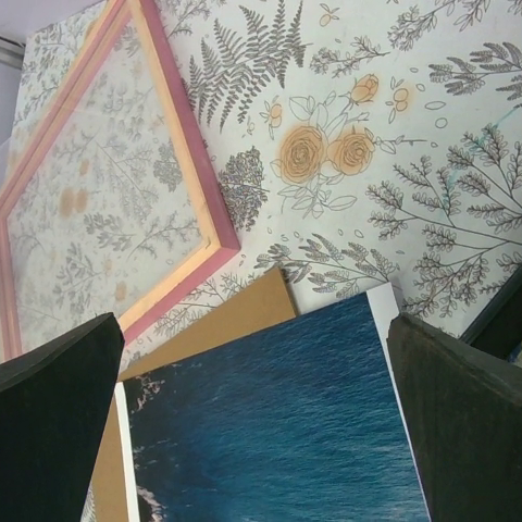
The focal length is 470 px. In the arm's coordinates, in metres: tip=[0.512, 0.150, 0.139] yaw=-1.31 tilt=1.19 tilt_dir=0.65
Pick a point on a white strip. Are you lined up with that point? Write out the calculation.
White strip: pixel (381, 296)
Going straight down, the gripper lands at: (430, 330)
Gap right in the image ~ -0.025 m
Gap up in the image ~ 0.019 m
Image right, in the arm's axes = (cos(yaw), sin(yaw)) = (cos(-1.31), sin(-1.31)) = (0.258, -0.966)
Image up, in the arm's axes = (-sin(yaw), cos(yaw)) = (0.966, 0.258)
Move = gap right * image right + gap up * image up = -0.025 * (0.258, -0.966) + 0.019 * (0.966, 0.258) = (0.012, 0.029) m
Target = tip + move = (0.512, 0.150) + (0.012, 0.029) = (0.524, 0.179) m
Distance to move = sqrt(0.012**2 + 0.029**2) = 0.031 m
Lined up (within 0.02 m)? 0.031 >= 0.02, so no
